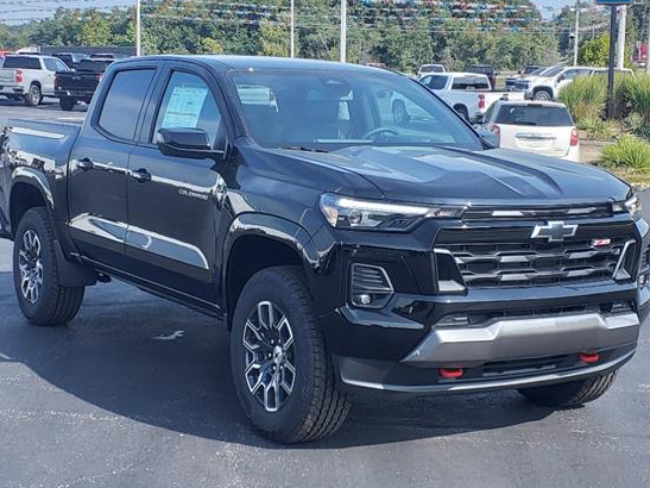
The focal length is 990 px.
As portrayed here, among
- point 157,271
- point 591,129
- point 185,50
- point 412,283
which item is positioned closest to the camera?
point 412,283

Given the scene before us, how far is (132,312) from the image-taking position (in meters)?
7.95

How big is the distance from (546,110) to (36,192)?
12409 mm

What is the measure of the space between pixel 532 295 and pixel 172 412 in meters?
2.22

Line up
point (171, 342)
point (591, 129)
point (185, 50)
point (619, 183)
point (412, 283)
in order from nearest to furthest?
point (412, 283) < point (619, 183) < point (171, 342) < point (591, 129) < point (185, 50)

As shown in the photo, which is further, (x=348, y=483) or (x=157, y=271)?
(x=157, y=271)

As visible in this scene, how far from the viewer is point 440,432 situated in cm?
520

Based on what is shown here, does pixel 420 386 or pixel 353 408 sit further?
pixel 353 408

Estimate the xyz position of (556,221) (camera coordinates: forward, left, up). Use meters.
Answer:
(4.51, -1.06, 0.10)

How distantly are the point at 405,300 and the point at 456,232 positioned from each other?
1.22 feet

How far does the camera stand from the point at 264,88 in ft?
18.8

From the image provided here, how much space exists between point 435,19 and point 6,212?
63910 millimetres

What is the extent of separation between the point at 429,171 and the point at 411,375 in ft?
3.29

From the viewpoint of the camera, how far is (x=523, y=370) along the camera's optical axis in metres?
4.57

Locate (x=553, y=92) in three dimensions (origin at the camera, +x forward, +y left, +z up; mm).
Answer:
(37116, -8592, 5705)

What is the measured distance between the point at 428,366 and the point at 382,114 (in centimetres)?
216

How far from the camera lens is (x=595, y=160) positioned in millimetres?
20817

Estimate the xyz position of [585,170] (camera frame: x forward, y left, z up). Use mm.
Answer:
(5202, -1373, 385)

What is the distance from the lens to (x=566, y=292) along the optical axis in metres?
4.52

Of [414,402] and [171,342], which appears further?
[171,342]

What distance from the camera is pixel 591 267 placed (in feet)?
15.4

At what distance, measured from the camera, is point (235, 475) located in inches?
183

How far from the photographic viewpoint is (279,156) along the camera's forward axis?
16.6 ft
